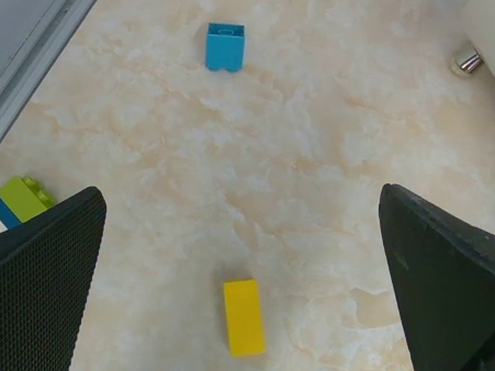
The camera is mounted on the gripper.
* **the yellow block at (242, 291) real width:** 25 millimeters
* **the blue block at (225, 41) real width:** 32 millimeters
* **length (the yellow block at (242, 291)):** 50 millimeters
